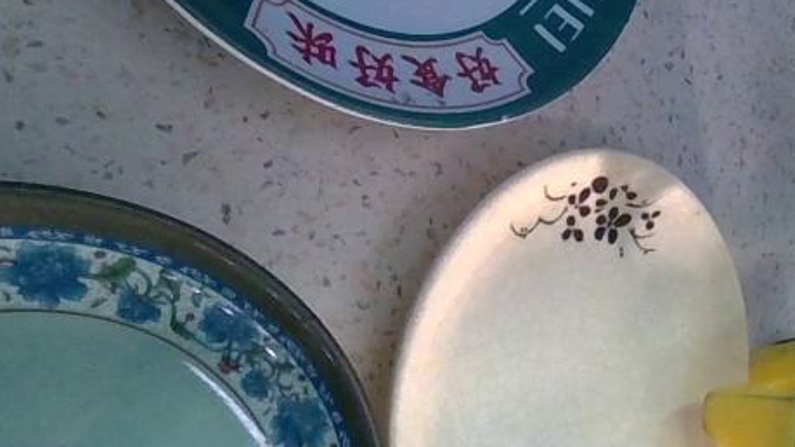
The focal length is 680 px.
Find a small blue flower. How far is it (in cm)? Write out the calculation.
Location: (45, 274)
Edge pixels: (20, 247), (76, 299)
Size in pixels = √((76 - 20)² + (299 - 247)²) = 76 px
Real size ≈ 1.3 cm
Distance = focal length × real size / size in pixels = 680 × 1.3 / 76 = 11.6 cm
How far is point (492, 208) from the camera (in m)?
0.177
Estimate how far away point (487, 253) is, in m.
0.188
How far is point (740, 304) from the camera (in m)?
0.245
